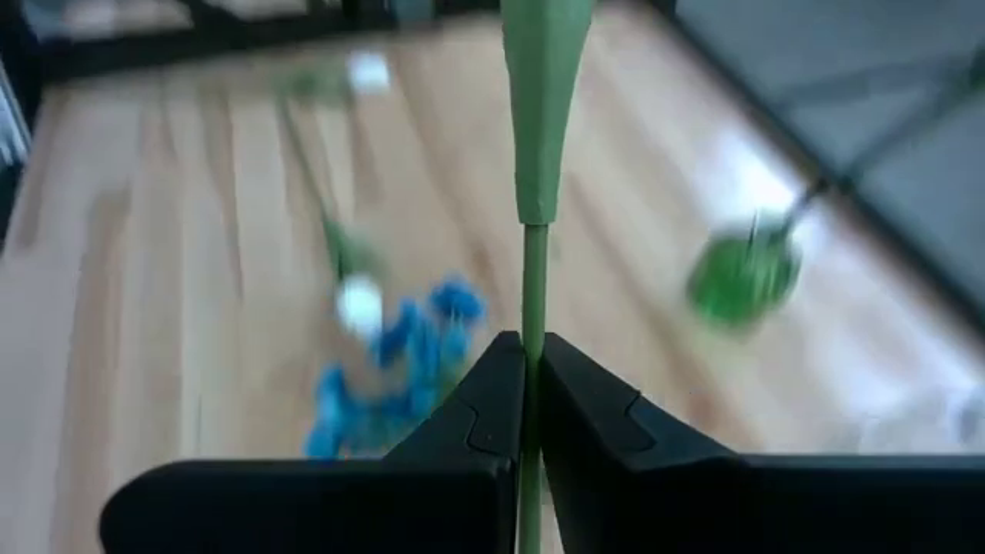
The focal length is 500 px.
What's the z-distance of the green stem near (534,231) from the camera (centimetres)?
about 10 cm
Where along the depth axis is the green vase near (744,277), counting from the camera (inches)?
about 14 in
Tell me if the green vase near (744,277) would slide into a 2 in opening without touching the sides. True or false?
false
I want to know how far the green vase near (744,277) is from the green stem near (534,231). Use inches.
about 12 in
